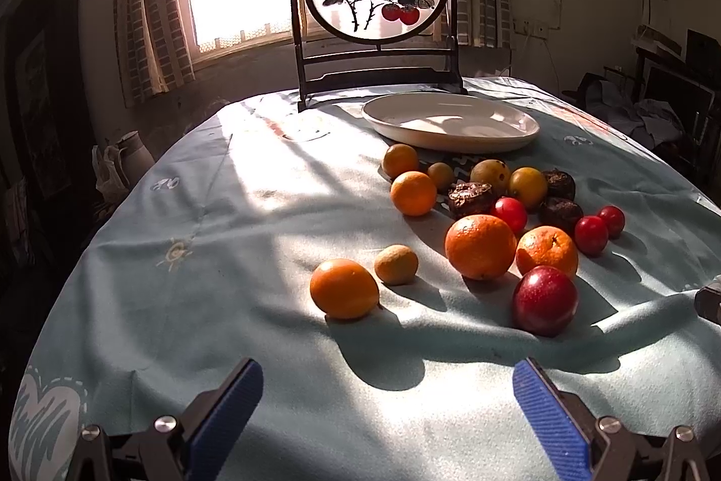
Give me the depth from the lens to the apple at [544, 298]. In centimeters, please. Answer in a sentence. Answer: Seen from the camera, the apple at [544, 298] lies at a depth of 15.0 centimeters.
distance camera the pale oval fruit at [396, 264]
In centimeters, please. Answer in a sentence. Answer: The camera sees the pale oval fruit at [396, 264] at a depth of 19.2 centimeters.
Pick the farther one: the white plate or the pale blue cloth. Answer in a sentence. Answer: Given the white plate and the pale blue cloth, the farther one from the lens is the white plate.
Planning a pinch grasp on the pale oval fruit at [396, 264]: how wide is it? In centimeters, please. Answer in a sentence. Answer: The estimated width of the pale oval fruit at [396, 264] is 2.8 centimeters.
